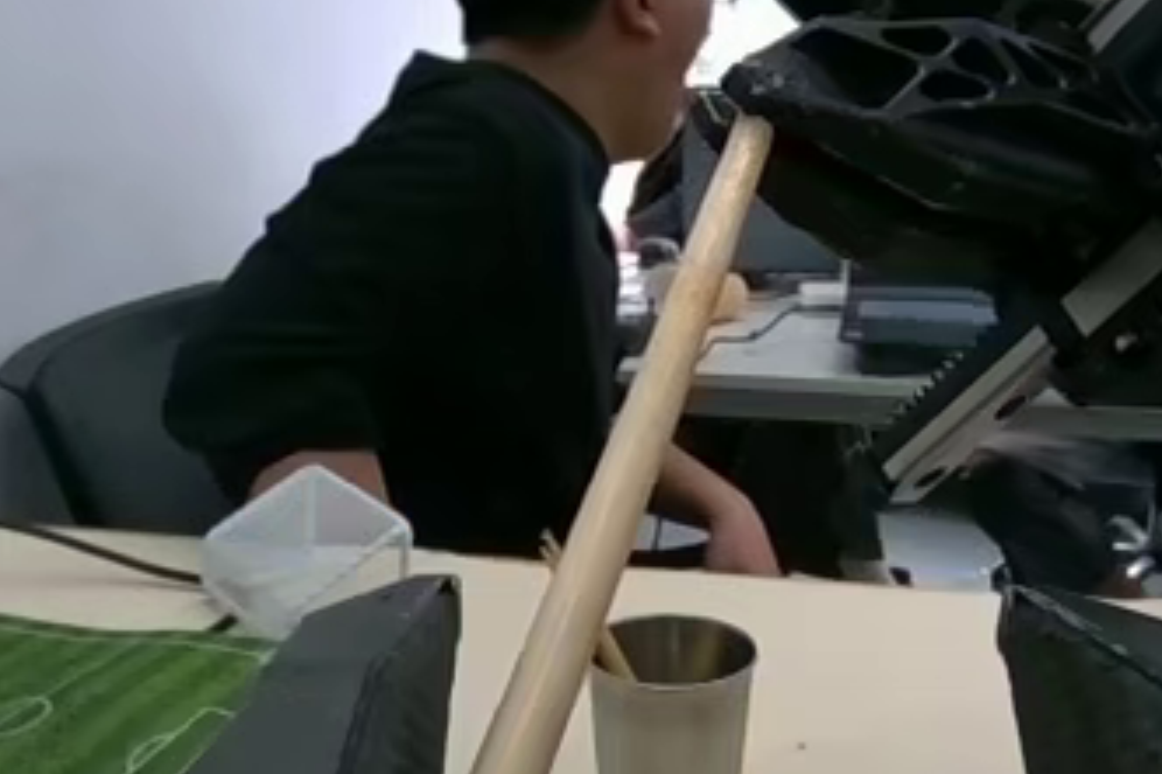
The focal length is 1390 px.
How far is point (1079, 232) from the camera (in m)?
0.208
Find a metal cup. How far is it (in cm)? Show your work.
Position in the image: (673, 730)
Edge pixels: (596, 754), (740, 754)
Apparent size = 740 - 596 = 144 px
True size ~ 5.2 cm
Depth = focal length * true size / apparent size = 1390 * 5.2 / 144 = 50.2 cm
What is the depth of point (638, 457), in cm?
11.6
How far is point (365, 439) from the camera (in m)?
0.987
